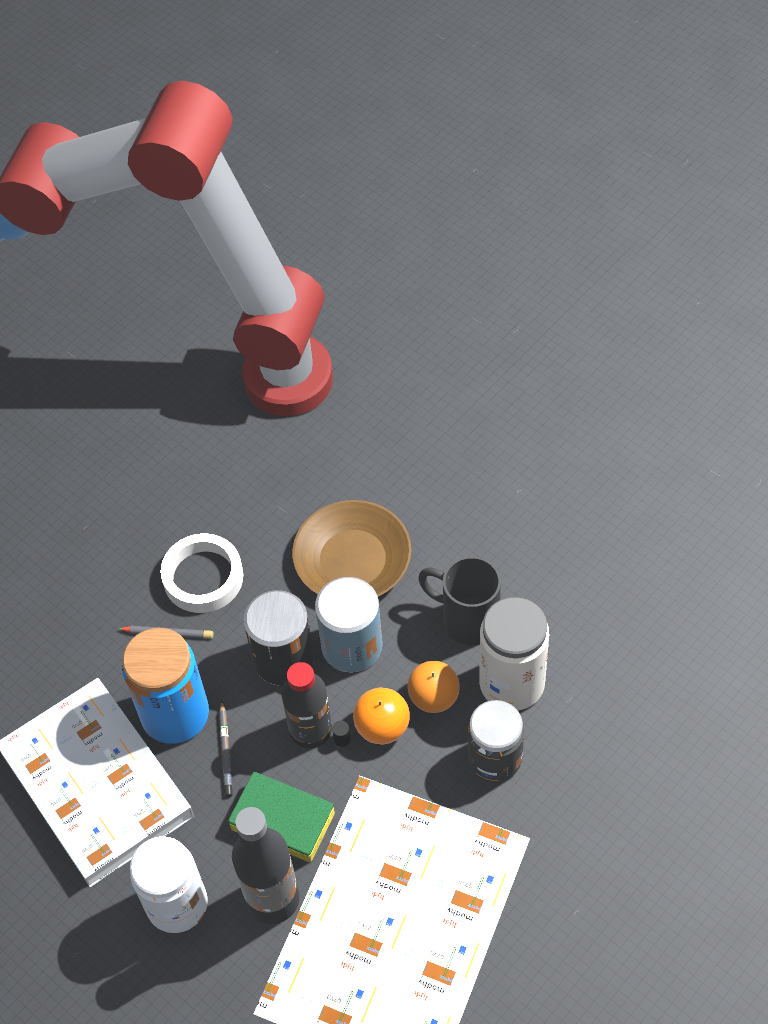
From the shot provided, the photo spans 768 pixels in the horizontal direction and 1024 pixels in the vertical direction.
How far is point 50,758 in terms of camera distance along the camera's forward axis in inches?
77.76

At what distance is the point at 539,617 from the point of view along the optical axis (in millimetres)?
1910

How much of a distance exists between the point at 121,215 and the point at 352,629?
823 millimetres

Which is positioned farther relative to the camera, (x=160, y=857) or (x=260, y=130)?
(x=260, y=130)

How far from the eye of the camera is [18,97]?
258.8 centimetres

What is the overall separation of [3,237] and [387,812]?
33.77 inches

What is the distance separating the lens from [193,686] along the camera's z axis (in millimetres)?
1931

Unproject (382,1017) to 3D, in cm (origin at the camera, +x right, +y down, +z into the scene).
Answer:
(-0.2, 54.4, 183.0)

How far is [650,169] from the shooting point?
2.457 meters

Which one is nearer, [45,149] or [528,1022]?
[528,1022]

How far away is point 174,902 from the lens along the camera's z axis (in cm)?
180.5

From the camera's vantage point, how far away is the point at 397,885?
190.7cm

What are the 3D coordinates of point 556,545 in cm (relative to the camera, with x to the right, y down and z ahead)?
(21.6, 4.2, 213.2)

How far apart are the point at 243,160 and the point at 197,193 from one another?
1.949 feet

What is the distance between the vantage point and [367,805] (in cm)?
195.9

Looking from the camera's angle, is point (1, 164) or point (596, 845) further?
point (1, 164)

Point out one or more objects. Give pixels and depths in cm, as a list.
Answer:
- pen (181, 631): 207.9 cm

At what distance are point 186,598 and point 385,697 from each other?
0.961ft
